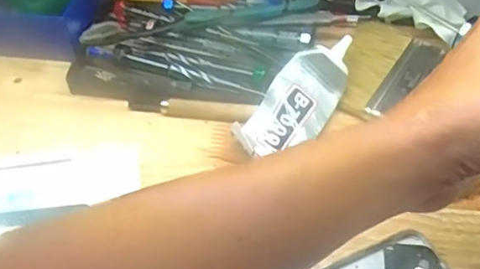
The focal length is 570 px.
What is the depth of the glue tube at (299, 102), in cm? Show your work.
Endpoints: (351, 37), (249, 154)
Actual size ≈ 10.5 cm
Size in the image = √((351 − 249)² + (154 − 37)²) = 155 px
Distance = focal length × actual size ÷ size in the image = 570 × 10.5 ÷ 155 = 38.6 cm
